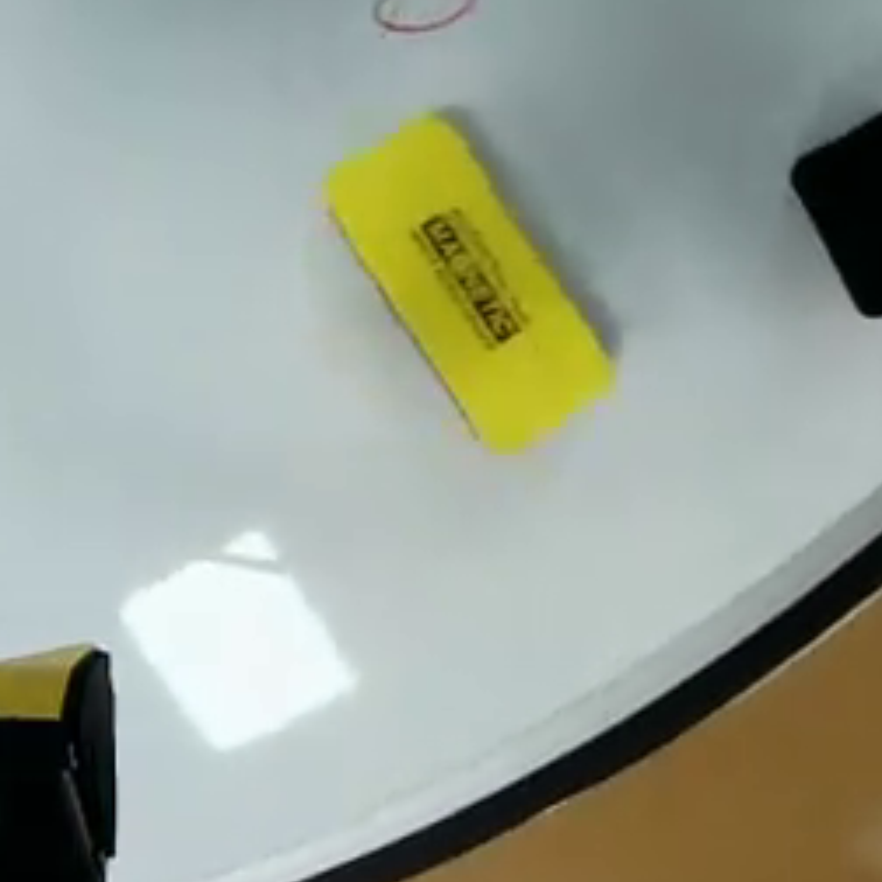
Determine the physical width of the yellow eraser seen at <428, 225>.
Around 4.8 cm across.
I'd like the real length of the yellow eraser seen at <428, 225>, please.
I'd say 10.9 cm.
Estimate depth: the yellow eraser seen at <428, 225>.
Looks like 23.3 cm.
